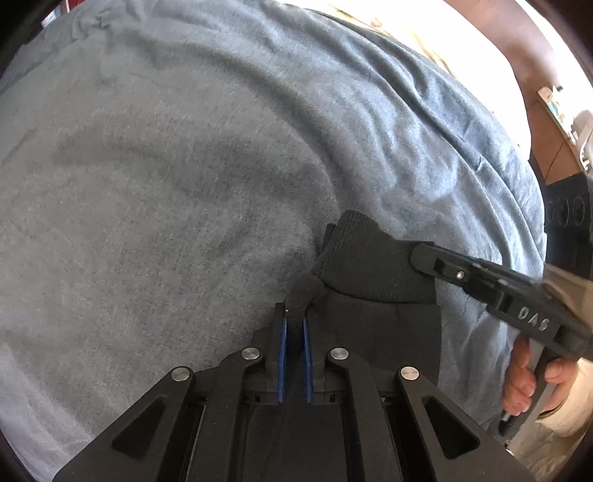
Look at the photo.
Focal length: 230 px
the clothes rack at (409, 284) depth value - Not in frame
